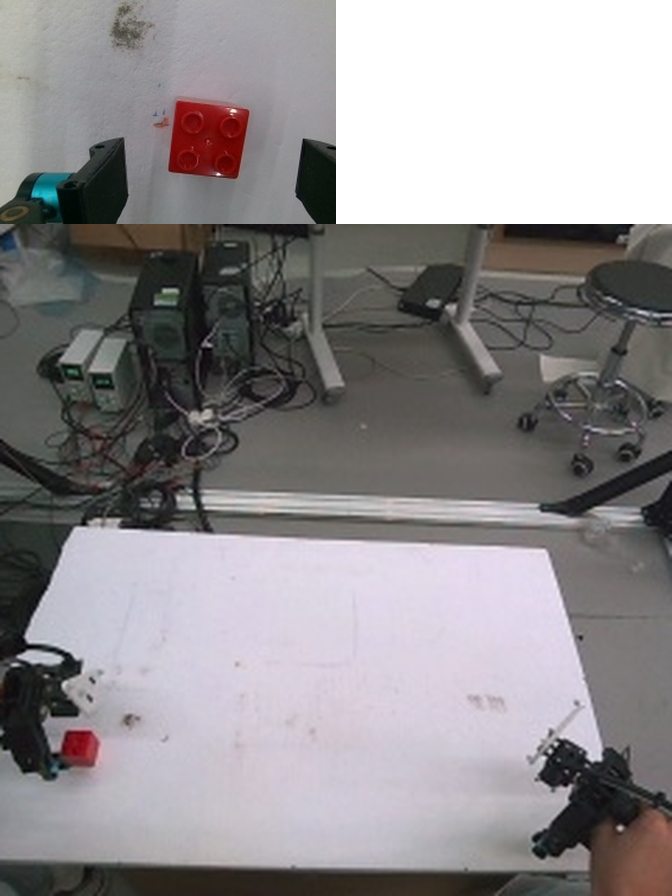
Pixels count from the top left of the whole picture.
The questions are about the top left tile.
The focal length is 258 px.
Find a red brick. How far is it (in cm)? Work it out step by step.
Position in the image: (209, 139)
Endpoints: (172, 135), (243, 143)
Span in the image = sqrt((243 - 172)**2 + (143 - 135)**2) = 71 px
True span ~ 3.0 cm
Distance from the camera = focal length * true span / span in the image = 258 * 3.0 / 71 = 10.9 cm
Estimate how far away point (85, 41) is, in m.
0.137
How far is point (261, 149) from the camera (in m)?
0.151
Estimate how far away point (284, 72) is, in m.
0.142
